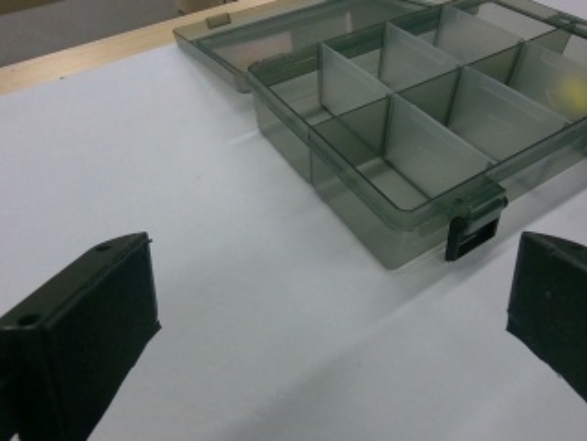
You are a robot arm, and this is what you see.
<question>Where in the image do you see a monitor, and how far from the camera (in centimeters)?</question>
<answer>No monitor in view.</answer>
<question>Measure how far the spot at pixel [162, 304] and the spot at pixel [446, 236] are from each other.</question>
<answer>About 13.0 centimeters.</answer>
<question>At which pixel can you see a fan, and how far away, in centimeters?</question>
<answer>Fan not found.</answer>
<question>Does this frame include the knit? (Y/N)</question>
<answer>N.</answer>
